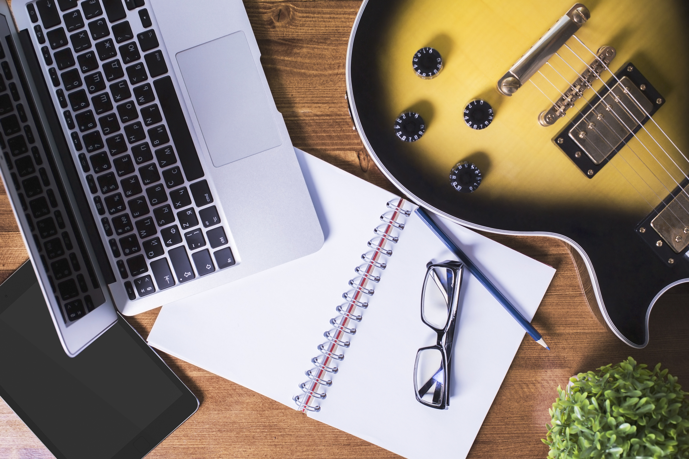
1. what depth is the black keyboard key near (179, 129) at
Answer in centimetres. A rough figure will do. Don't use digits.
Thirty-eight centimetres.
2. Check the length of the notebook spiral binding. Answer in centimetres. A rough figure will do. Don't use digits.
Twenty-two centimetres.
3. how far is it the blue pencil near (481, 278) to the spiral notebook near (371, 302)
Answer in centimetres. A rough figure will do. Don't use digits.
Ten centimetres.
